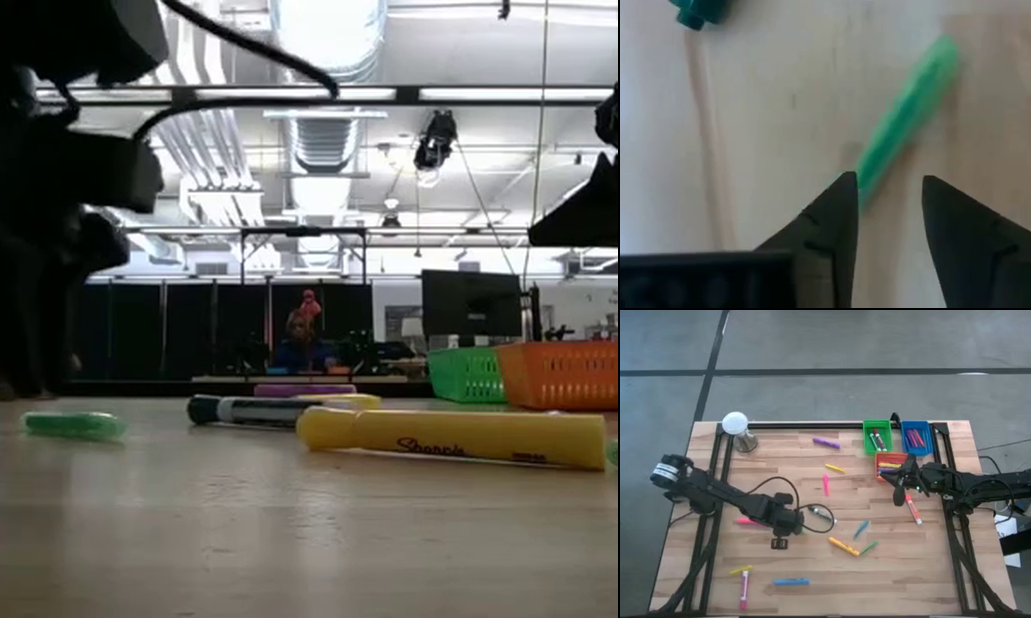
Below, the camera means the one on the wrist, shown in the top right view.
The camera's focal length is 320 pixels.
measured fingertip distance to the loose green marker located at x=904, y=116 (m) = 0.031
